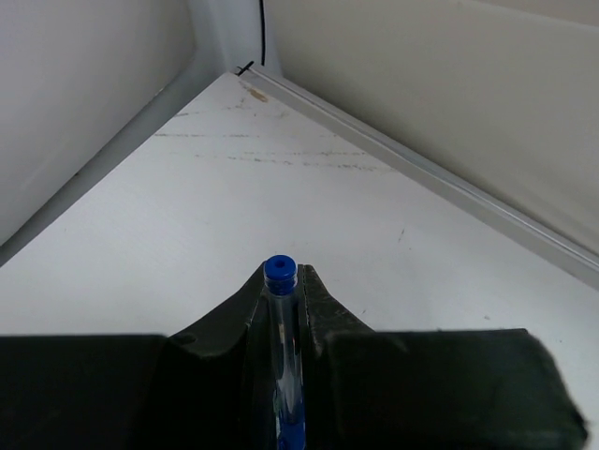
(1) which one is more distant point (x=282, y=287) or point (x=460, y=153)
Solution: Point (x=460, y=153)
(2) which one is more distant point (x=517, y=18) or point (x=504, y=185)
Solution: Point (x=504, y=185)
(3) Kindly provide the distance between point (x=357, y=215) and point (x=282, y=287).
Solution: 27.9 cm
